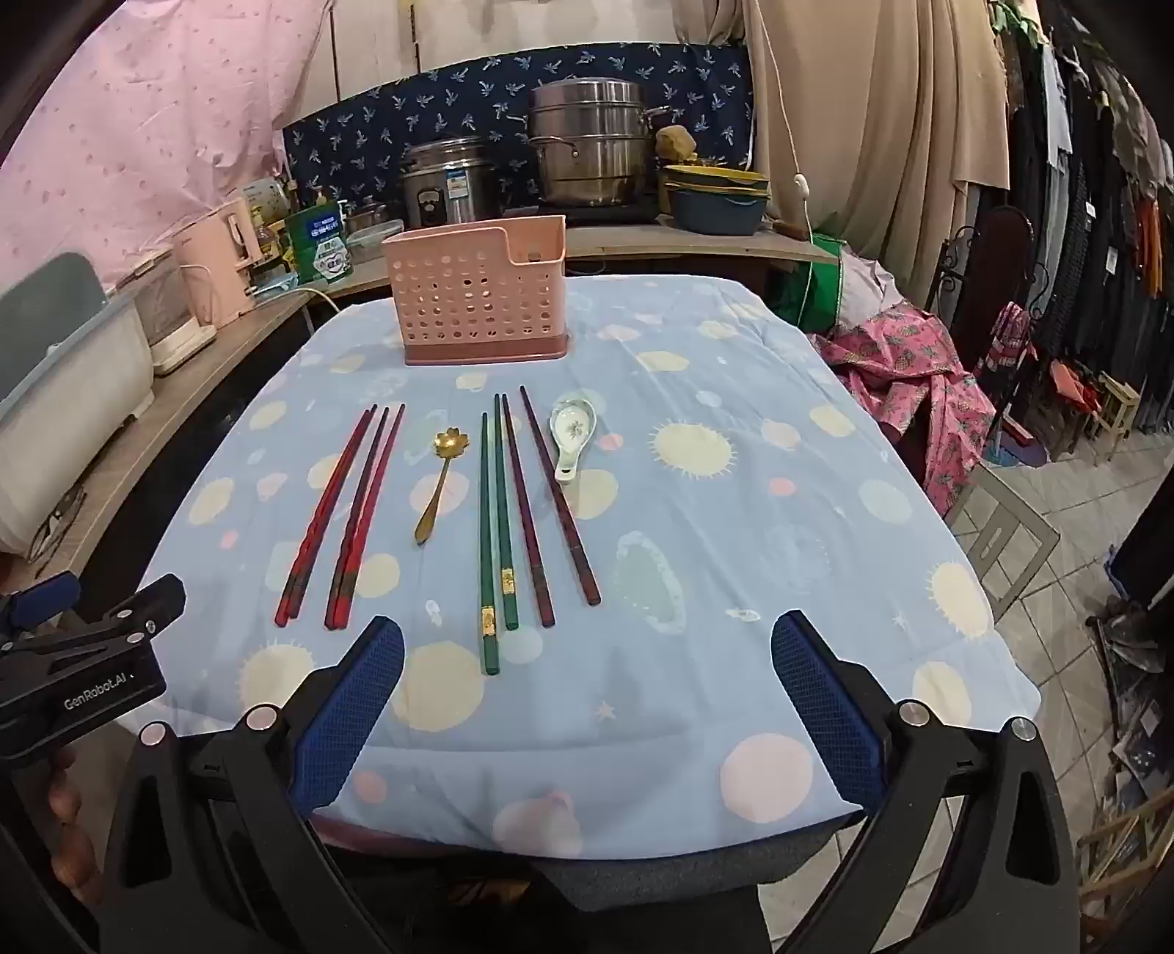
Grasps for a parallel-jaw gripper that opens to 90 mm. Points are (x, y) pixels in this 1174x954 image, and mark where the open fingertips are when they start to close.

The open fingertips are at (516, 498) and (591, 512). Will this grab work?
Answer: No

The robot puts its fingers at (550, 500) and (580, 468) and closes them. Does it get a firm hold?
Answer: No

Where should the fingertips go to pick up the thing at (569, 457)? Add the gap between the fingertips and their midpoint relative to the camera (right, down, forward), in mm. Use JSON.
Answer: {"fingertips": [[528, 475], [601, 487]], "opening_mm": 54, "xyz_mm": [-18, -9, 321]}

